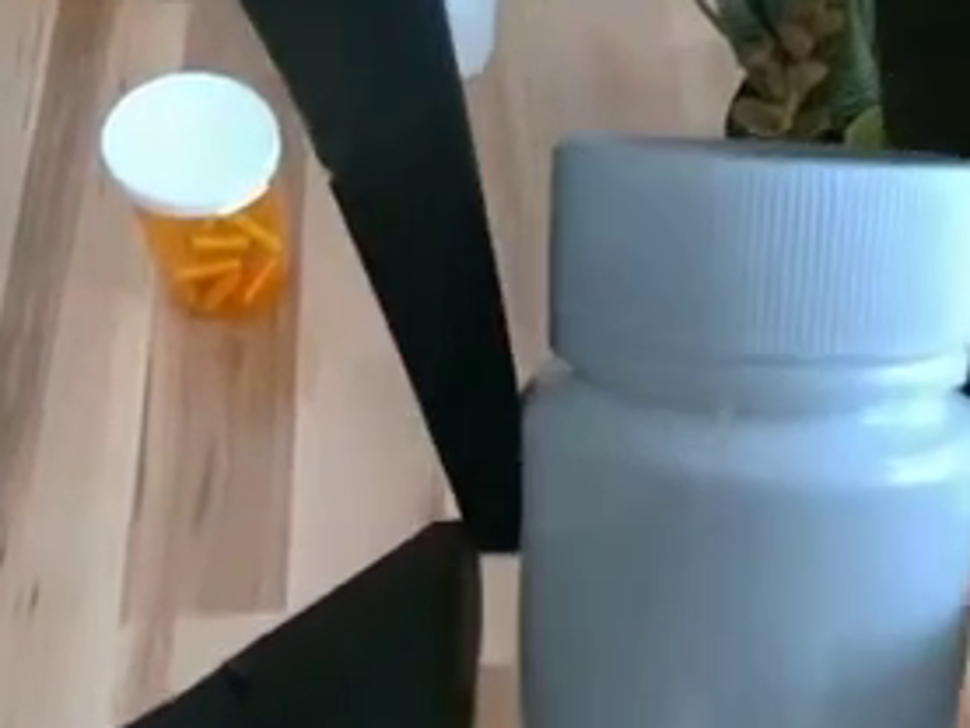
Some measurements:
Which sits closer to the camera, the round white cap at pixel (190, 134) or the all-white bottle at pixel (751, 425), in this frame? -> the all-white bottle
